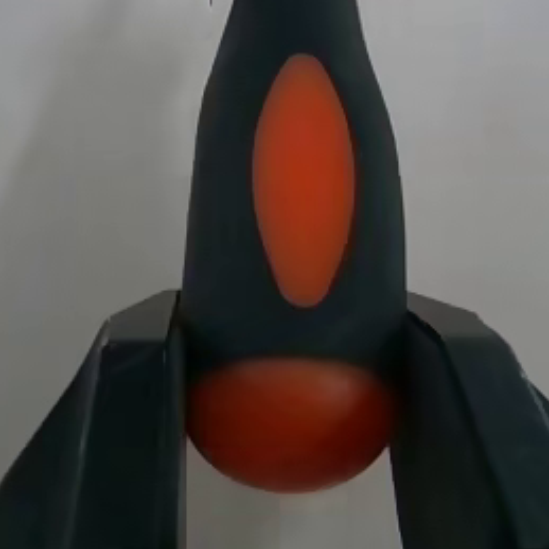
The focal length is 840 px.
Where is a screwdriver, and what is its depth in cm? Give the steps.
Pixel: (302, 174)
Endpoints: (198, 130), (391, 130)
Span in the image = 391 - 198 = 193 px
Real span ≈ 2.2 cm
Distance from the camera = focal length * real span / span in the image = 840 * 2.2 / 193 = 9.6 cm
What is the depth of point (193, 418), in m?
0.084
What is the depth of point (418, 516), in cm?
7.8
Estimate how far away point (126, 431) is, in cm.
6.7
